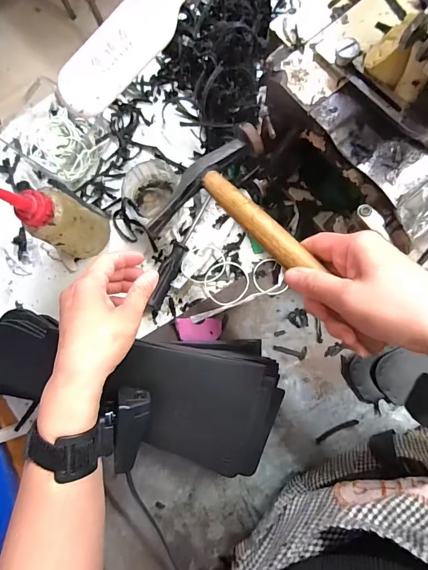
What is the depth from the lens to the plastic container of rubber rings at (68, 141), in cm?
44.9
